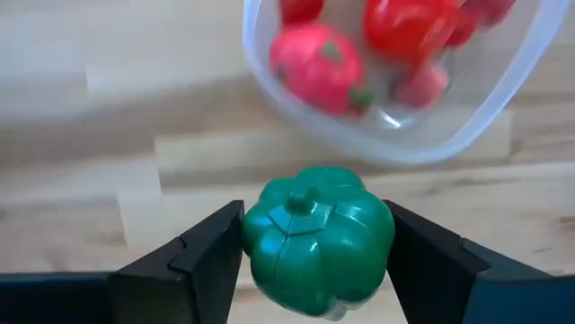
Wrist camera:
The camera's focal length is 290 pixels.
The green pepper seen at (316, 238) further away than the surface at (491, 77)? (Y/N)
N.
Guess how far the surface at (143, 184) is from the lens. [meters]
0.234 meters.
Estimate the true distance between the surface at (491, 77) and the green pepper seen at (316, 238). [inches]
8.1 inches.
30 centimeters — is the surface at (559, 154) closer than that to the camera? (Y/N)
Y.
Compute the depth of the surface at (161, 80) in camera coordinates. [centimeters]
21.9 centimeters.
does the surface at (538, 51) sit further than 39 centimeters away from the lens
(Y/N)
N.
